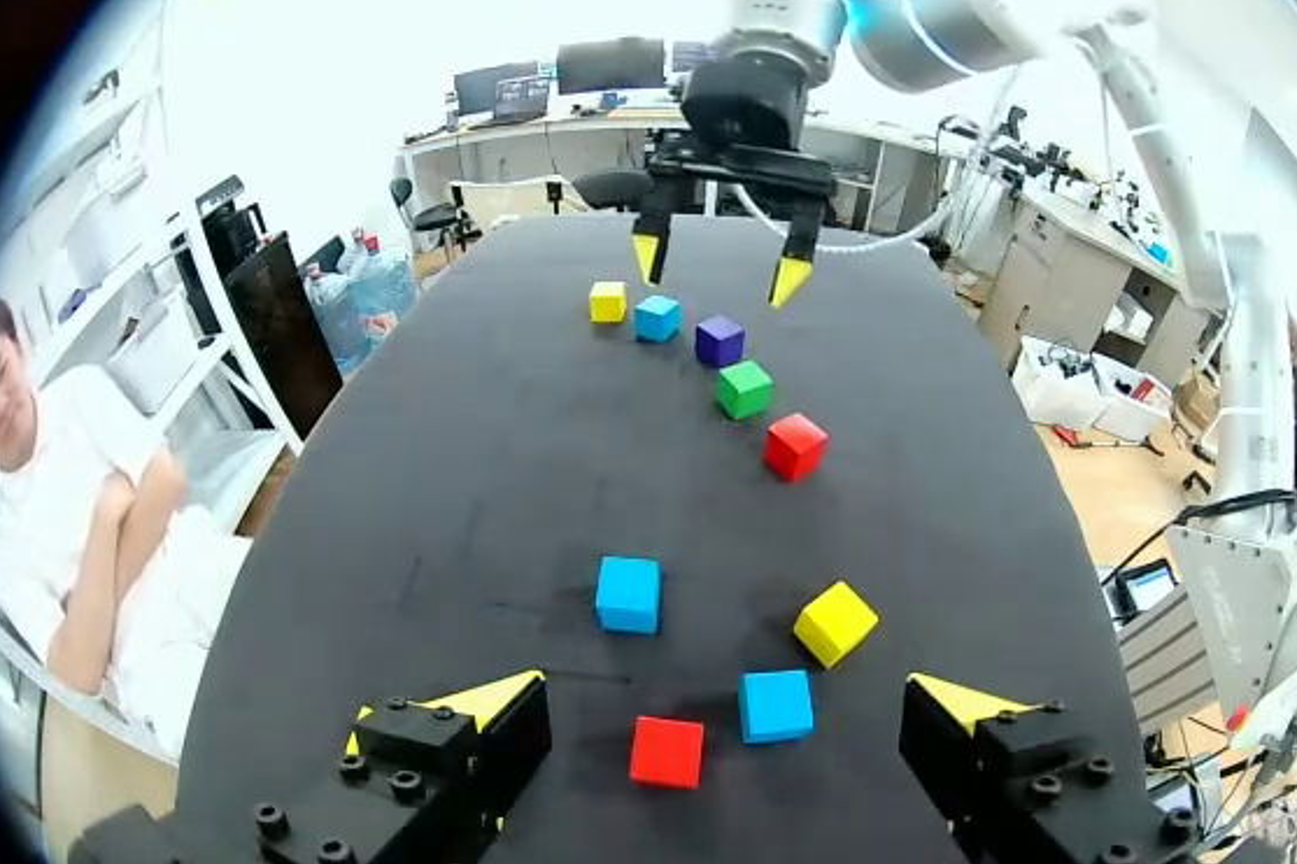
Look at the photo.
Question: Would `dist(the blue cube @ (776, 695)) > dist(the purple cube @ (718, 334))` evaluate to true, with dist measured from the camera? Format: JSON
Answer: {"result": "no"}

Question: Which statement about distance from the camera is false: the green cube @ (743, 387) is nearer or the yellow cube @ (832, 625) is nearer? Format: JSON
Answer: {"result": "the green cube is nearer"}

